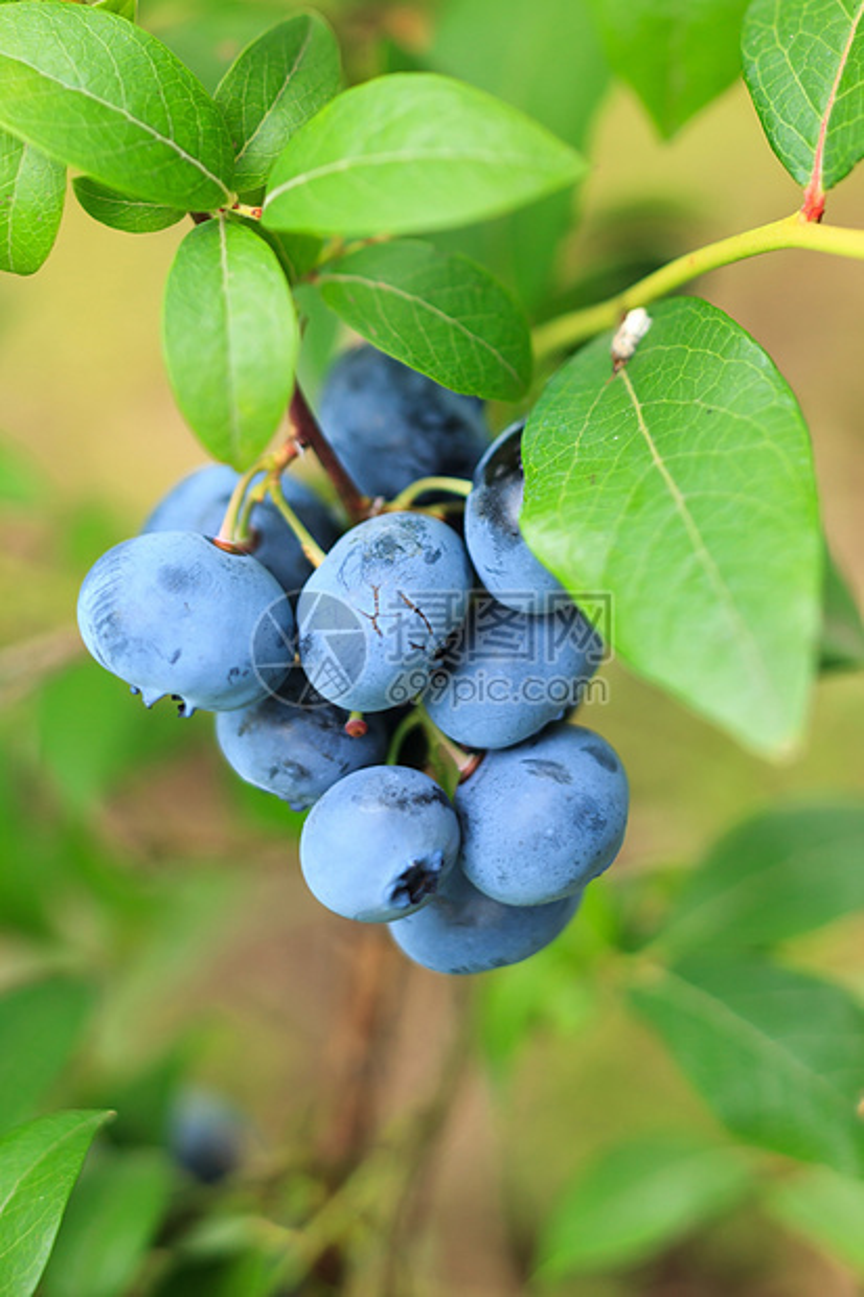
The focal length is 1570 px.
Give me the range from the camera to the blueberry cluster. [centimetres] 11.4 cm
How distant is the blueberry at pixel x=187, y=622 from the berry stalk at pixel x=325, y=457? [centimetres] 2.1 cm
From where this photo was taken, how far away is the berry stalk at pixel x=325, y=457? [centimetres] 12.7 cm
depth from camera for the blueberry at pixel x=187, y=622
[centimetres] 11.4 cm
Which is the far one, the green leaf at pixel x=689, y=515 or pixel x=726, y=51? pixel x=726, y=51
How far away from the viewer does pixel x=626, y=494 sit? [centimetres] 10.8 cm
